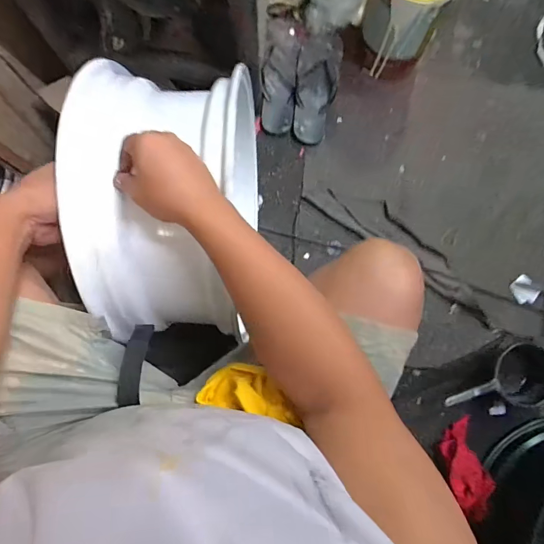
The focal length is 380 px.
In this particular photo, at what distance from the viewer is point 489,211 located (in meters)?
1.00

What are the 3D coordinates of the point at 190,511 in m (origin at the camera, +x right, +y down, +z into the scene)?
(-0.049, 0.146, 0.222)

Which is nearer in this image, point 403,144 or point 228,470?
point 228,470

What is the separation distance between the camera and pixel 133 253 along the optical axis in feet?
1.65

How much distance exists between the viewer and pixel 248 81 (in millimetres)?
656

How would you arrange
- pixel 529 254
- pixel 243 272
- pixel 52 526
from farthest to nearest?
pixel 529 254, pixel 243 272, pixel 52 526

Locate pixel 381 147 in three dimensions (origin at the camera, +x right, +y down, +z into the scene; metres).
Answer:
(0.263, -0.289, 0.940)

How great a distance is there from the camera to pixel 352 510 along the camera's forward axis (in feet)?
0.76

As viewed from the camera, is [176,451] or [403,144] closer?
[176,451]

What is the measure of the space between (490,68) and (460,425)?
0.85 m

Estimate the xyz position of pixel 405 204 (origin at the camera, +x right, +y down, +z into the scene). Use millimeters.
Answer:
(319, -156, 917)

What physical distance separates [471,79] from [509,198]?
0.30 metres

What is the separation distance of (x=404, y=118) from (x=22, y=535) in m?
0.99

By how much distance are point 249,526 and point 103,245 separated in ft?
1.25

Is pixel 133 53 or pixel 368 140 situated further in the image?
pixel 368 140

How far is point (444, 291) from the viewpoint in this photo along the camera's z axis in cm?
87.6

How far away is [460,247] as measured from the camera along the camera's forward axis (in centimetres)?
108.6

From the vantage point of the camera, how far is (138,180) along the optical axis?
421mm

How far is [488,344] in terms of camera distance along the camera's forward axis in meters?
0.82

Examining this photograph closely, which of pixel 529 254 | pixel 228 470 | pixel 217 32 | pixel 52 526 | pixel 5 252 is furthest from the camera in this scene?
pixel 529 254

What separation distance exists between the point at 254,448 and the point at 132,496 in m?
0.10

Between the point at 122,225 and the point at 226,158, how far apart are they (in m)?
0.15

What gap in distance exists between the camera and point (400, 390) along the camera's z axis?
875mm
